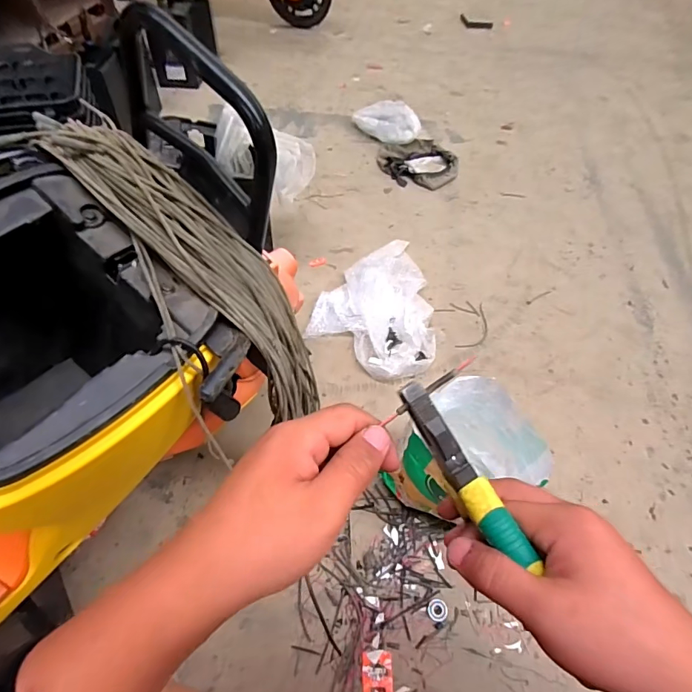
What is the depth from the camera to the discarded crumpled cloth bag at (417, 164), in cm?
167.3
